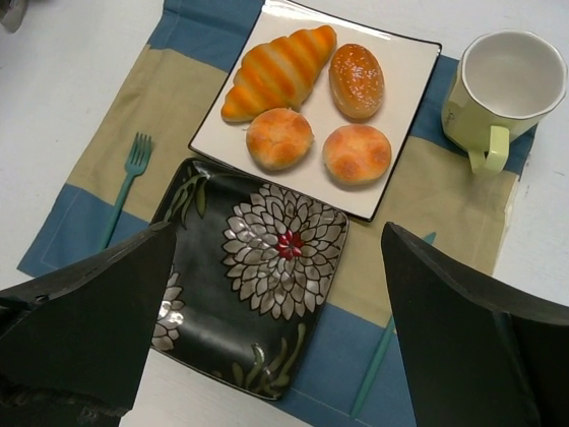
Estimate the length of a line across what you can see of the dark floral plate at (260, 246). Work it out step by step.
True size: about 19.3 cm
Edge pixels: (195, 369), (270, 183)
Size in pixels = sqrt((270 - 195)^2 + (369 - 183)^2) = 201 px
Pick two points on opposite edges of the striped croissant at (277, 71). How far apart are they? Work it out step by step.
True size: about 7.3 cm
Edge pixels: (271, 41), (285, 106)
Size in pixels = sqrt((285 - 271)^2 + (106 - 41)^2) = 66 px
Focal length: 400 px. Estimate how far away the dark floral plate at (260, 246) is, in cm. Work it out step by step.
Depth = focal length * true size / size in pixels = 400 * 19.3 / 201 = 38.4 cm
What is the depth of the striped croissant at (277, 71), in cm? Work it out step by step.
Depth = focal length * true size / size in pixels = 400 * 7.3 / 66 = 44.2 cm
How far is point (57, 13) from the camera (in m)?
0.539
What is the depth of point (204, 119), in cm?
44.7
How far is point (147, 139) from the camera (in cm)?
45.9
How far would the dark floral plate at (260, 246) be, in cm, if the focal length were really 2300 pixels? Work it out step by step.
Depth = focal length * true size / size in pixels = 2300 * 19.3 / 201 = 220.8 cm
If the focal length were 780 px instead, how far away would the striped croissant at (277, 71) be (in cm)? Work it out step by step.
Depth = focal length * true size / size in pixels = 780 * 7.3 / 66 = 86.3 cm
